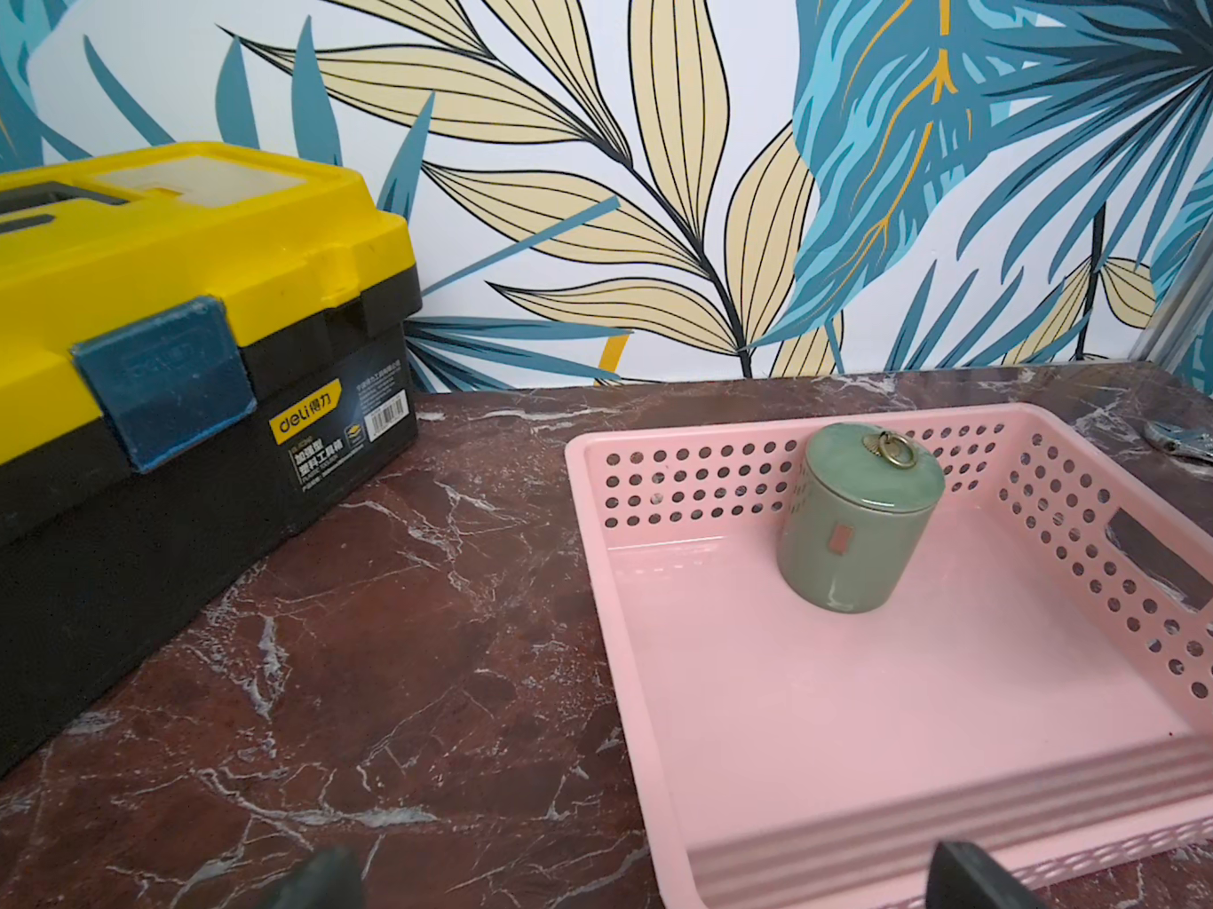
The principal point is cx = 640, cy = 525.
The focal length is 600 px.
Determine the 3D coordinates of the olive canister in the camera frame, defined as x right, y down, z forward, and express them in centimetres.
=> (12.6, -2.2, 32.9)
